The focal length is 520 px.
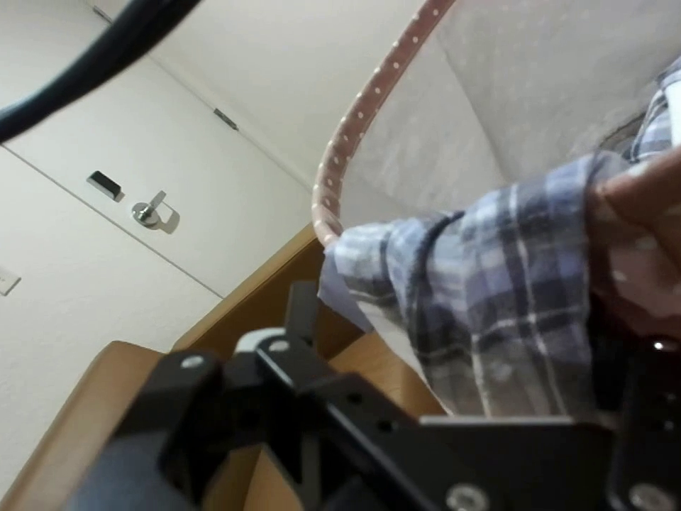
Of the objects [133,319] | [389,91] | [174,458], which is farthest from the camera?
[133,319]

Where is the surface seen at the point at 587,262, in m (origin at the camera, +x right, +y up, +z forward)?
(0.062, -0.002, 0.130)

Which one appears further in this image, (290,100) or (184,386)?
(290,100)

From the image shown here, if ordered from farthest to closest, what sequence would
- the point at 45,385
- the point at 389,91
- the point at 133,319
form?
the point at 133,319 > the point at 45,385 > the point at 389,91

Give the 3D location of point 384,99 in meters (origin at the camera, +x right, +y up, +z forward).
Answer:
(0.032, 0.117, 0.387)

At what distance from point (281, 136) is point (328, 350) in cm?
155.0

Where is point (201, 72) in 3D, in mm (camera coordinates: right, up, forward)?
(-633, 834, 2368)

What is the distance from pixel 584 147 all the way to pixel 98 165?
5.446 feet

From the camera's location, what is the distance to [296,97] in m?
2.420

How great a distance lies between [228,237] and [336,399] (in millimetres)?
1971

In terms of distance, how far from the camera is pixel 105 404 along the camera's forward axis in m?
1.154

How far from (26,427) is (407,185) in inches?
46.43

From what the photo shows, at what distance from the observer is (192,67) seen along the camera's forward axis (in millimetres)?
2358

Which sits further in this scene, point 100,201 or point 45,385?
point 100,201

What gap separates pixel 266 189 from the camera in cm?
237.4

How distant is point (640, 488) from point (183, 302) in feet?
5.610

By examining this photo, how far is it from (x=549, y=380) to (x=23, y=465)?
1.310m

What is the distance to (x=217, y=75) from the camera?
237.3 cm

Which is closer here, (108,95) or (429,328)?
(429,328)

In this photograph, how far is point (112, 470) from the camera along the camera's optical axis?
0.270ft

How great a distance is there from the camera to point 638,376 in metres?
0.103

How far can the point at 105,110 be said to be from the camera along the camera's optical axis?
1906mm

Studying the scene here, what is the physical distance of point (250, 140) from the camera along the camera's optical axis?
2.500m
